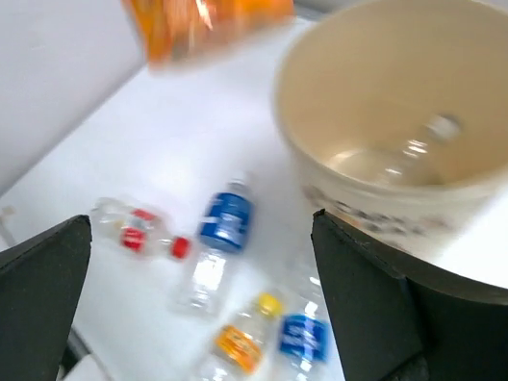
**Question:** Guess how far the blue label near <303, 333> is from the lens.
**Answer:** 41.7 centimeters

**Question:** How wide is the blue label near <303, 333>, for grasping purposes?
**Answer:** 5.1 centimeters

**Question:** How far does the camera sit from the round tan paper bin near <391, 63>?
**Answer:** 44.4 centimeters

